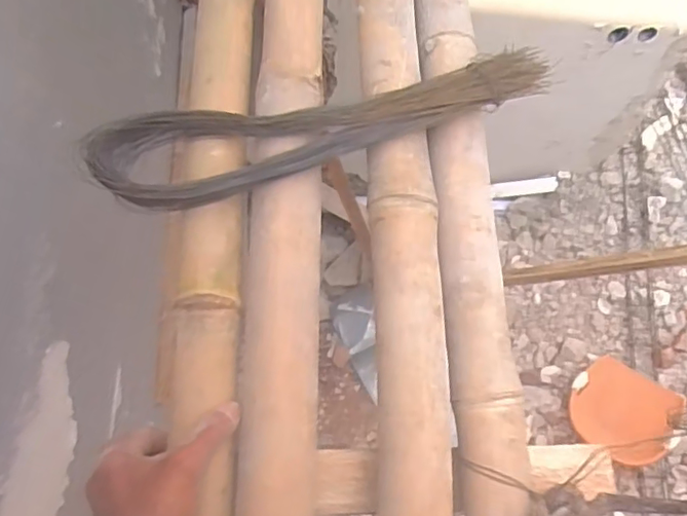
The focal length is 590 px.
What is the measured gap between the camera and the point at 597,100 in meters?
1.969

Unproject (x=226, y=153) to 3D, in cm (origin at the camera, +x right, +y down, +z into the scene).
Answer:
(-10.3, -9.2, 52.6)

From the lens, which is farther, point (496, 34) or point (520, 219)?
point (520, 219)

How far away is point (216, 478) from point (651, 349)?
222.3cm

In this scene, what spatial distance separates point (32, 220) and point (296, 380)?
1.845ft

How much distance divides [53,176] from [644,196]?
84.44 inches

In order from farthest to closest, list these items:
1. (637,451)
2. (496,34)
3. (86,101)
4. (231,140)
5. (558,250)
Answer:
(558,250) → (637,451) → (496,34) → (86,101) → (231,140)

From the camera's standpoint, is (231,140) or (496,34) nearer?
(231,140)

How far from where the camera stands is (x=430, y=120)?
53.3cm

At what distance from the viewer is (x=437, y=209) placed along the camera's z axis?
0.535 metres

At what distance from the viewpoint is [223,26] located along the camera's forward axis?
0.563m

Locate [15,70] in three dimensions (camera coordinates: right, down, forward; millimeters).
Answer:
(-430, -246, 795)

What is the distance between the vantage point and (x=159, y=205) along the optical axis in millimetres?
515

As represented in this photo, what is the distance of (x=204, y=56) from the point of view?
55.6 centimetres

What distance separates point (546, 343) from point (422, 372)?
1956 millimetres

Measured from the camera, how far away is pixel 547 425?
7.246 ft

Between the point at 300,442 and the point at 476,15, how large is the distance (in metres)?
1.540

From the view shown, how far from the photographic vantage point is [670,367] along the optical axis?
2256mm

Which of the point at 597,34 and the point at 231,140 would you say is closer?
the point at 231,140

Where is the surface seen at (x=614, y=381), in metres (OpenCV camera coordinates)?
(0.990, 0.452, 2.124)

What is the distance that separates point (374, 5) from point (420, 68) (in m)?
0.075

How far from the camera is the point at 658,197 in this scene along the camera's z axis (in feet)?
7.446

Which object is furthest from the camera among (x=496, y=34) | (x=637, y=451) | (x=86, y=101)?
(x=637, y=451)
